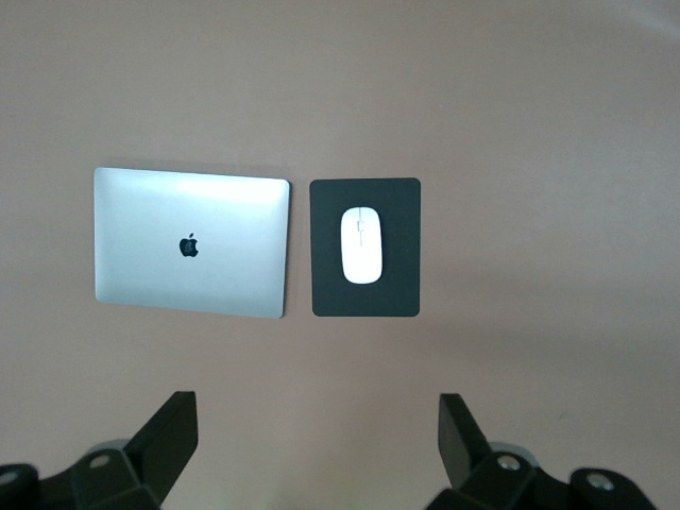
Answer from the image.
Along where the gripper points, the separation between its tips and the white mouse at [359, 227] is 0.44 m.
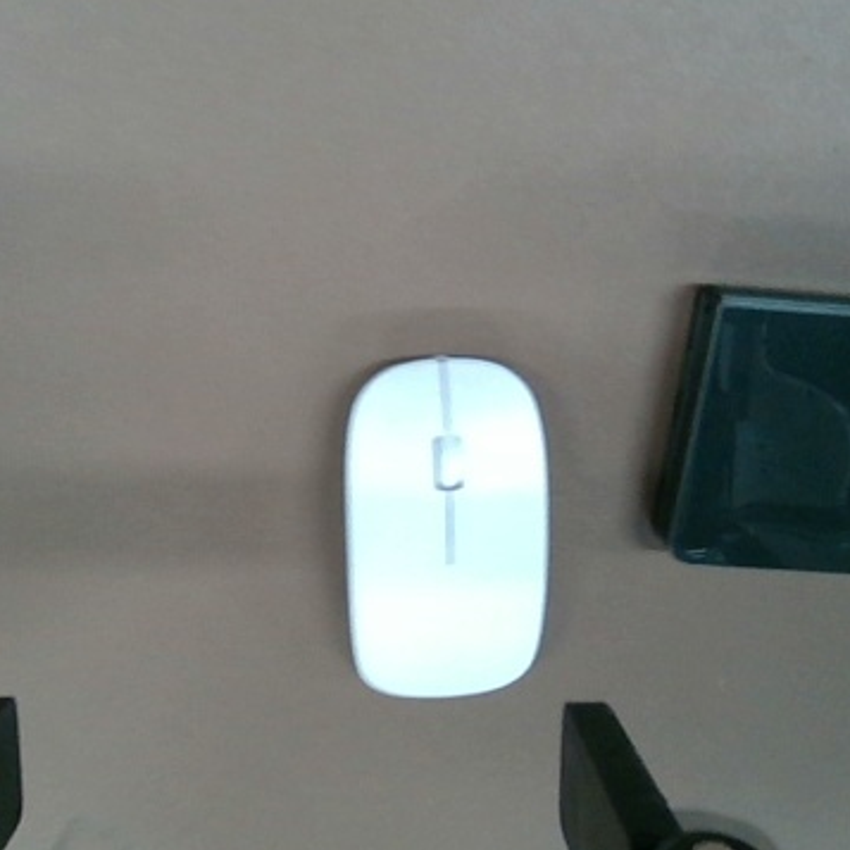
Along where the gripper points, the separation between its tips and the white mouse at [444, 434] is 0.09 m.
